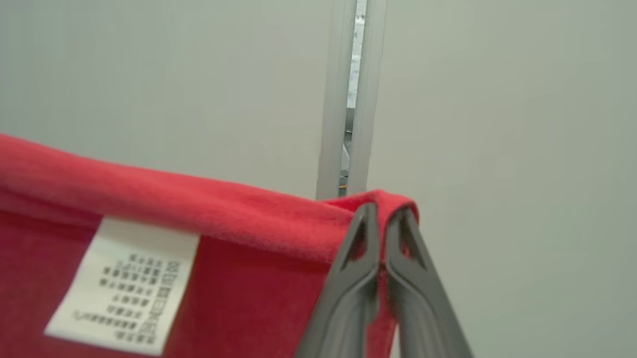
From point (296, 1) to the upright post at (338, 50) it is 101 millimetres.
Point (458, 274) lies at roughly 594 millimetres from the camera.
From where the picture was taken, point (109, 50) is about 668 millimetres away.
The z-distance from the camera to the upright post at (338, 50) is 605 millimetres.
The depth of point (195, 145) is 653 millimetres.
